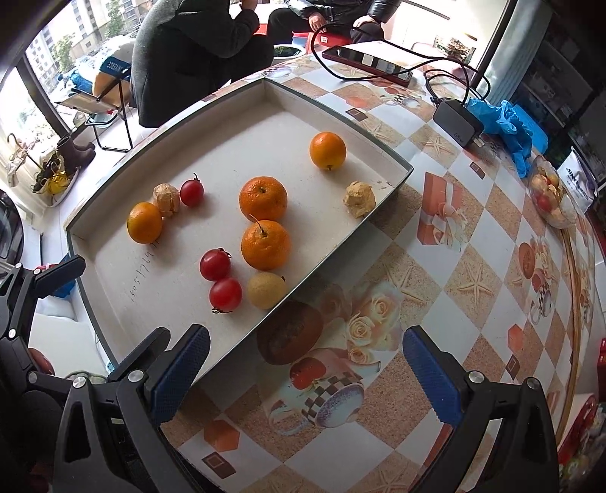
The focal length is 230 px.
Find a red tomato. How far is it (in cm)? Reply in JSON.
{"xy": [226, 291], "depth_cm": 15.3}
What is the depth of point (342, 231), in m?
0.193
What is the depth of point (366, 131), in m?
0.191
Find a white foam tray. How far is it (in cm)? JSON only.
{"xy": [255, 131], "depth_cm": 22.7}
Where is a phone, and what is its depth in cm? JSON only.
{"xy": [375, 65], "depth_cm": 29.4}
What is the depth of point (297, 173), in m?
0.210
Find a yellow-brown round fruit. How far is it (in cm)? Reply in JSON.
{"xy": [144, 223], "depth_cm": 15.6}
